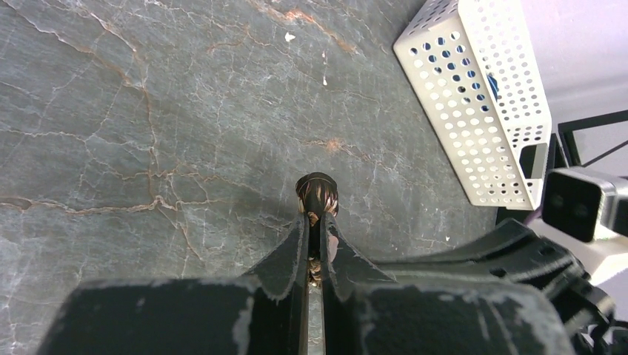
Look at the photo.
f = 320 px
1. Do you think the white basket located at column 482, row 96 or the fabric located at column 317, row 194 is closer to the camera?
The fabric.
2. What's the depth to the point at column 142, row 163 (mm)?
178 mm.
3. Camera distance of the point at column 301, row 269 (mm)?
83 mm.
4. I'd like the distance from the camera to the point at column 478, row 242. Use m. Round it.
0.22 m.
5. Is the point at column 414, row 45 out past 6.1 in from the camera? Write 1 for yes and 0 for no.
1
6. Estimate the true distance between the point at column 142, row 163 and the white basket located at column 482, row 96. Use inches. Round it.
13 in.
